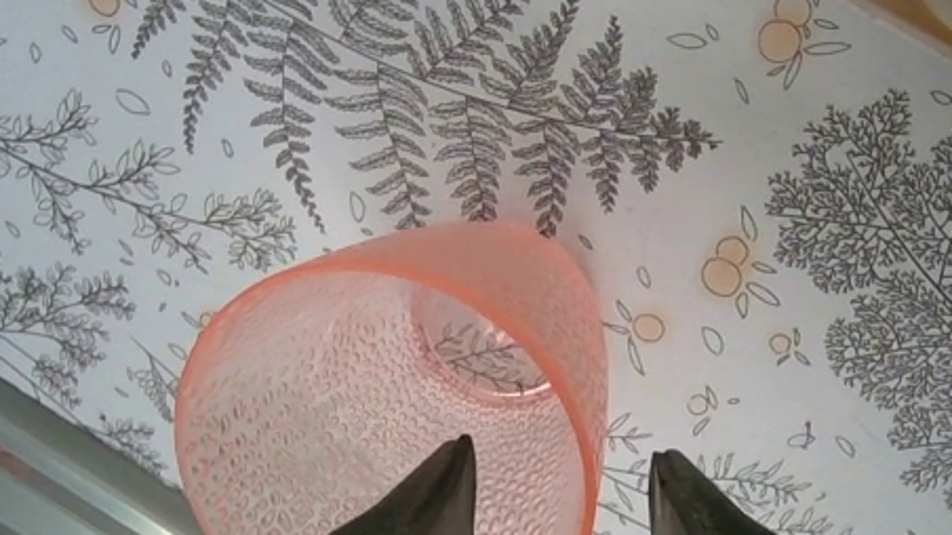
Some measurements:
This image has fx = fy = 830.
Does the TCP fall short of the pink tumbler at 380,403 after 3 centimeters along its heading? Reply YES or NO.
YES
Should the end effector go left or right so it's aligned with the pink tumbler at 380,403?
left
